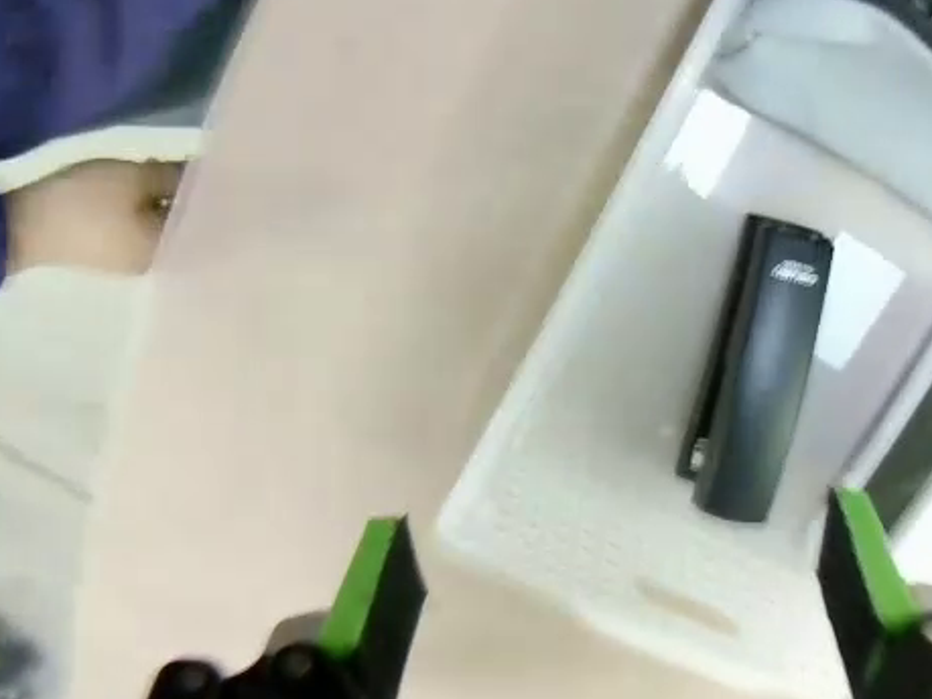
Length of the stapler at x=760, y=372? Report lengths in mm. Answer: 123 mm.
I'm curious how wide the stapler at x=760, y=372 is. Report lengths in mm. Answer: 42 mm.
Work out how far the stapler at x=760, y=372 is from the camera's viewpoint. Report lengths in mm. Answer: 287 mm.
